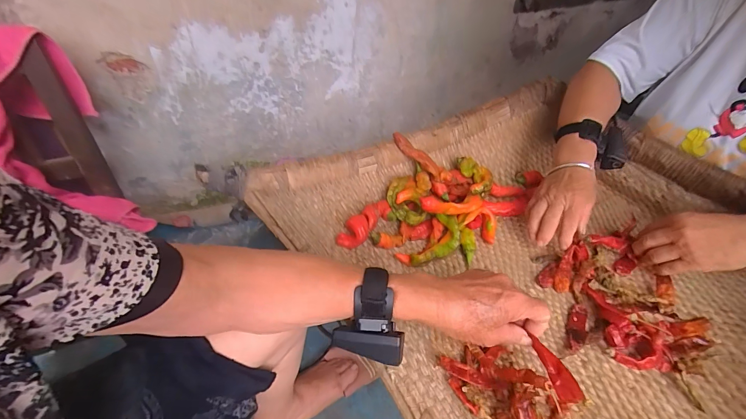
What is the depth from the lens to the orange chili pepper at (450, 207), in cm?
49.6
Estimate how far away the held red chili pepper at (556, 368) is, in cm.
30.7
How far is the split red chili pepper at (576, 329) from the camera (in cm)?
40.0
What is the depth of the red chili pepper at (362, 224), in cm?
47.8
